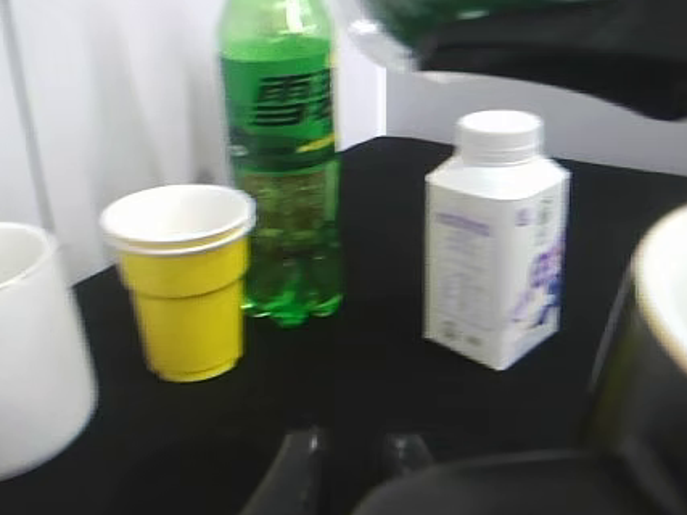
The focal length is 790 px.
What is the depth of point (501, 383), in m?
0.394
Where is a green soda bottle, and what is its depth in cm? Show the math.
Pixel: (277, 129)
Edge pixels: (227, 126), (333, 119)
Apparent span = sqrt((333 - 227)^2 + (126 - 119)^2) = 106 px
Physical span: about 5.6 cm
Distance = focal length * physical span / apparent span = 790 * 5.6 / 106 = 41.7 cm
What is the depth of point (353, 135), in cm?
77.2
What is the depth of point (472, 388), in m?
0.391
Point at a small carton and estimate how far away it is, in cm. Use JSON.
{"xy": [496, 250], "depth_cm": 38.3}
